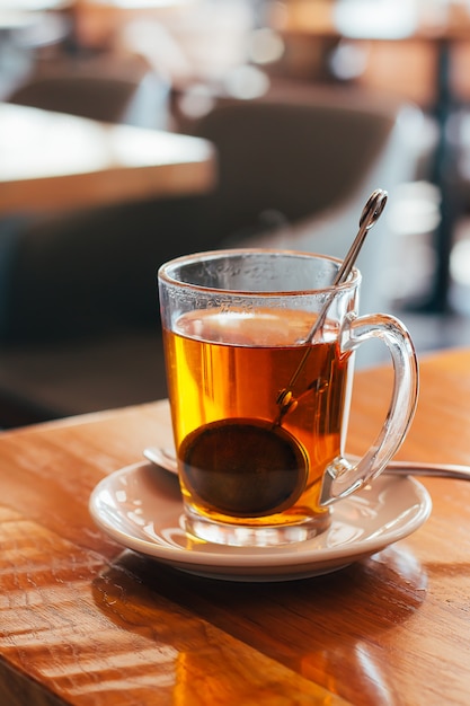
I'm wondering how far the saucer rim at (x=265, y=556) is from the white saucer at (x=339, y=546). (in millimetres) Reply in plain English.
The distance from the white saucer at (x=339, y=546) to the saucer rim at (x=265, y=556) is 32 millimeters.
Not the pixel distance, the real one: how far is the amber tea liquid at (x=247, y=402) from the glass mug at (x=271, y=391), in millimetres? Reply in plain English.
A straight line from the amber tea liquid at (x=247, y=402) to the glass mug at (x=271, y=391) would be 10 millimeters long.
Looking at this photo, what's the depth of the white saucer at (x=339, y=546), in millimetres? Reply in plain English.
Looking through the camera, the white saucer at (x=339, y=546) is about 667 millimeters away.
